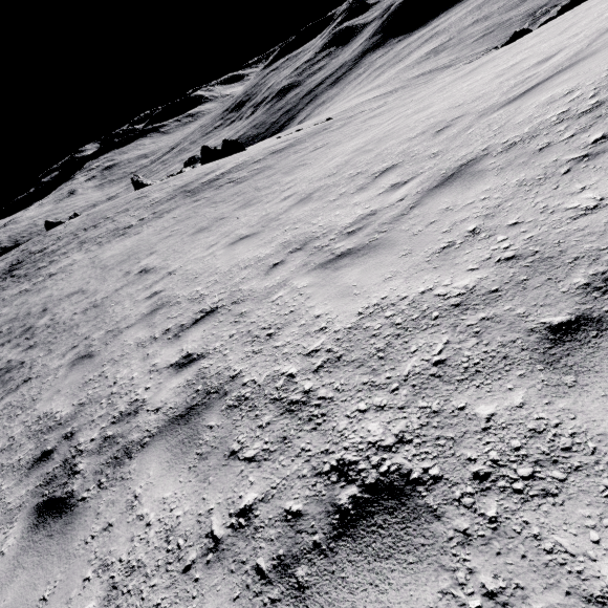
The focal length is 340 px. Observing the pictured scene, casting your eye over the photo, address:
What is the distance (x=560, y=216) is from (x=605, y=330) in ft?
3.97

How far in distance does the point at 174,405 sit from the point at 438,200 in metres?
3.81

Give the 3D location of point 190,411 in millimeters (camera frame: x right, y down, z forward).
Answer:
(-1139, 1080, 3343)

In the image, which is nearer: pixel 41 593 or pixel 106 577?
pixel 106 577

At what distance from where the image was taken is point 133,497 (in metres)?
2.81

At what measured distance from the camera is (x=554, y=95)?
13.8ft

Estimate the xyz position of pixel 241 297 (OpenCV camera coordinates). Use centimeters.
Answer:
(-94, -10, 510)

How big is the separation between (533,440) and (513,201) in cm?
235

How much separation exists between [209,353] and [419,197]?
3363 millimetres

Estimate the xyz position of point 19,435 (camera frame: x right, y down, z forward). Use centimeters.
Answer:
(-460, 213, 542)

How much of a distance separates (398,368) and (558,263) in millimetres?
1203

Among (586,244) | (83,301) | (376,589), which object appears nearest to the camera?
(376,589)

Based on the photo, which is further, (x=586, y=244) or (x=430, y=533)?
(x=586, y=244)

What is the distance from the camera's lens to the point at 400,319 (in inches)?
101

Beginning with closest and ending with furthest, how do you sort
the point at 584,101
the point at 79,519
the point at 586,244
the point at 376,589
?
the point at 376,589 < the point at 586,244 < the point at 79,519 < the point at 584,101

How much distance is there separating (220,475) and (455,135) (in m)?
6.13

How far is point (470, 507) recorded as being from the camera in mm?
1415

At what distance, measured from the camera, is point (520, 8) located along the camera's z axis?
59.9 metres

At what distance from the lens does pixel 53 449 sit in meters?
4.44

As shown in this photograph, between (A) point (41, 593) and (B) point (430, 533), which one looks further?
(A) point (41, 593)

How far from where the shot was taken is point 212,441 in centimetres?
278

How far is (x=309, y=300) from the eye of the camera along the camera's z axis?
149 inches

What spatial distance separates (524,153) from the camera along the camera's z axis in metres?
3.57
